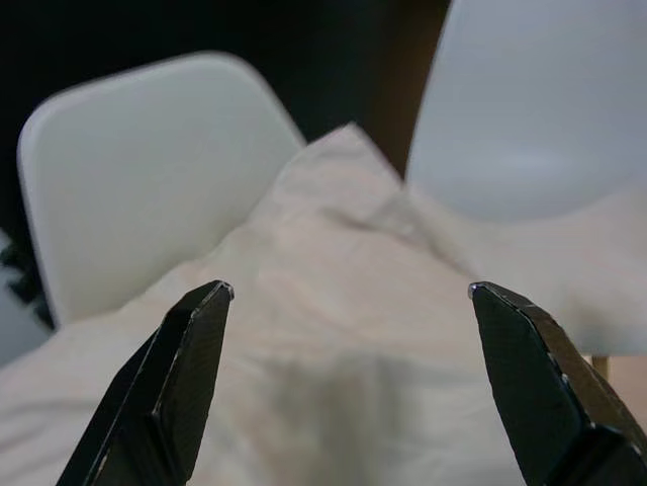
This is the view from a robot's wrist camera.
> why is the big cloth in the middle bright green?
it isn't green, the cloth is a pale cream or off-white colour.
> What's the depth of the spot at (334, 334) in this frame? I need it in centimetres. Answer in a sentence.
The spot at (334, 334) has a depth from the camera of 37.0 cm.
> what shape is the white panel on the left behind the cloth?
it's roughly a rectangle with rounded corners.
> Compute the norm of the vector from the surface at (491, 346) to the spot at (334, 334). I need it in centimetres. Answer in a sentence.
Measured in 3D, the distance from the surface at (491, 346) to the spot at (334, 334) is 27.5 cm.
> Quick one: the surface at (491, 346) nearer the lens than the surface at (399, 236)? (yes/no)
Yes
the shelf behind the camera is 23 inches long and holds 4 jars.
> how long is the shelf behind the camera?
23 inches
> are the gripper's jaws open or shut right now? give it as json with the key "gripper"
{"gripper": "open"}
